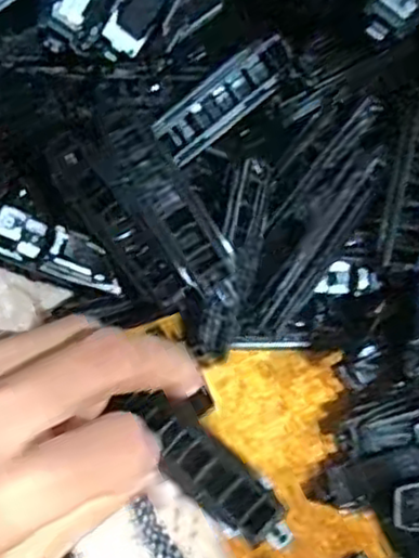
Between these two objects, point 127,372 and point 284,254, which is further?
point 284,254

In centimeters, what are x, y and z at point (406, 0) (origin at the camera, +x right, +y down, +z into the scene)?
(6.1, -8.6, 25.1)

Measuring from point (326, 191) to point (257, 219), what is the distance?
0.090 ft

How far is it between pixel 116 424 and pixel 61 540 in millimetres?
47

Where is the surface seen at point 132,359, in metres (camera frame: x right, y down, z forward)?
(-0.020, 0.021, 0.190)

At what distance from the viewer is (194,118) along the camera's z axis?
29.6 cm

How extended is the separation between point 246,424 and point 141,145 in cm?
11.5

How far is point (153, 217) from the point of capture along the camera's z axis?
11.09 inches

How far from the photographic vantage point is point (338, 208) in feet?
0.950

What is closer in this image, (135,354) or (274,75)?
(135,354)

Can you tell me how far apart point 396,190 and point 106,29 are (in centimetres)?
12.3

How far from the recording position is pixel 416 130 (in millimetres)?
285

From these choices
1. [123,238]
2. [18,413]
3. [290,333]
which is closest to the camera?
[18,413]

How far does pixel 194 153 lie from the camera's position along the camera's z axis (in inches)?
11.57

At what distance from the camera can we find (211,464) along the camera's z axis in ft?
0.716

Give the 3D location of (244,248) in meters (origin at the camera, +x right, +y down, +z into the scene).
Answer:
(0.013, -0.011, 0.287)

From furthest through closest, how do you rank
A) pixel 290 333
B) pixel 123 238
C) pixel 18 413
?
pixel 290 333
pixel 123 238
pixel 18 413

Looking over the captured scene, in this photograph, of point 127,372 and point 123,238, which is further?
point 123,238

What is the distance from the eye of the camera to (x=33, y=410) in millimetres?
177

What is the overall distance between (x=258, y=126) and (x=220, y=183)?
27mm

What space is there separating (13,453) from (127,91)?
0.172 m

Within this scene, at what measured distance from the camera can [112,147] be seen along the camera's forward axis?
0.950 ft

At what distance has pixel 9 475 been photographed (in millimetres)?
168
